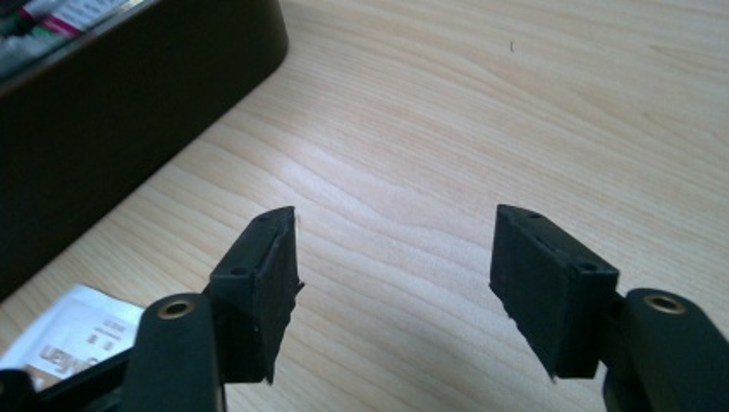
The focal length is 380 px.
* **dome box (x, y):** no dome box in this image
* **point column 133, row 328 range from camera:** 14 cm
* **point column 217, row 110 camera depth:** 19 cm
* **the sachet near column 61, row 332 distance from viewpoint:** 14 cm
